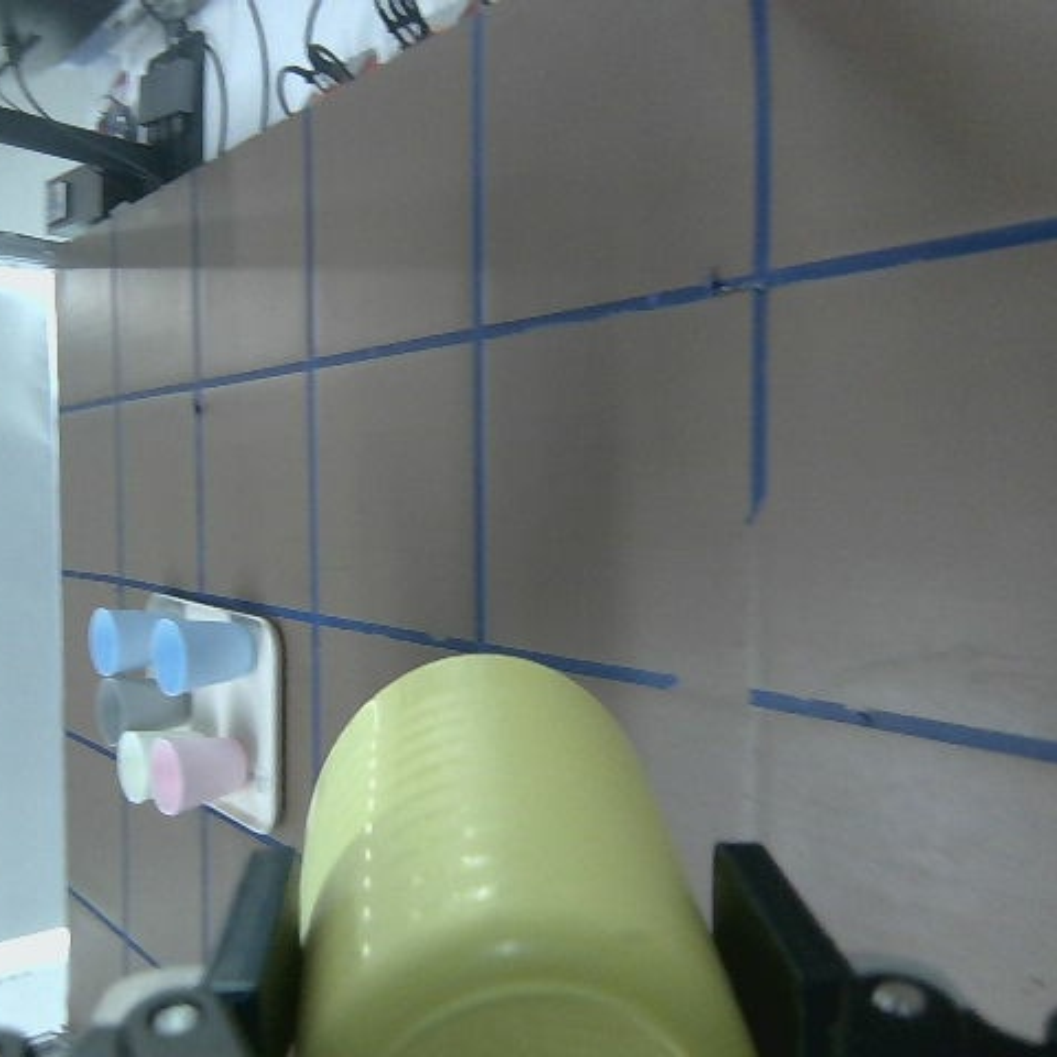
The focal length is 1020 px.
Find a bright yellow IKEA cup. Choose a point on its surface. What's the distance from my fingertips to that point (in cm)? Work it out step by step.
Where the fingertips would meet: pixel (506, 905), depth ≈ 16.0 cm
Bright yellow IKEA cup: pixel (500, 908), depth ≈ 12.0 cm
Ahead = object depth - fingertip depth = 12.0 - 16.0 = -4.0 cm
Right of the fingertips ≈ -0.3 cm
Down from the fingertips ≈ -1.5 cm
Straight-line distance = √(ahead² + right² + down²) = √((-4.0)² + (-0.3)² + (-1.5)²) = 4.3 cm
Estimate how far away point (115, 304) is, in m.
1.360
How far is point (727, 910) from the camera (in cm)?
14.4
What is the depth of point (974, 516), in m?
0.498
